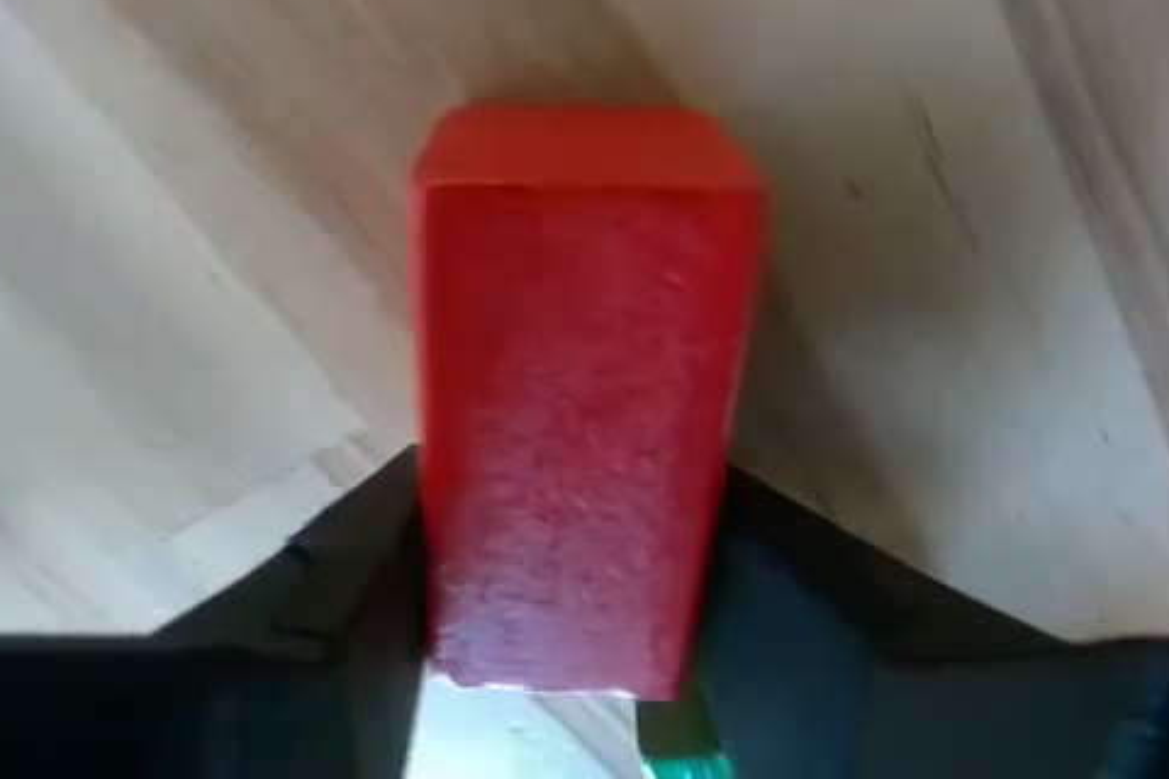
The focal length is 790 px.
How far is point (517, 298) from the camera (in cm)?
7.1
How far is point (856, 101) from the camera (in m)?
0.090
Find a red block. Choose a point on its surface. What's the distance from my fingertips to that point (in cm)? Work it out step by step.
Where the fingertips would meet: at (563, 486), depth ≈ 11.0 cm
Red block: at (585, 390), depth ≈ 7.5 cm
Ahead = object depth − fingertip depth = 7.5 − 11.0 = -3.5 cm
Right of the fingertips ≈ -0.1 cm
Down from the fingertips ≈ -1.5 cm
Total distance = √(ahead² + right² + down²) = √((-3.5)² + (-0.1)² + (-1.5)²) = 3.8 cm
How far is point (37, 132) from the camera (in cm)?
9.8
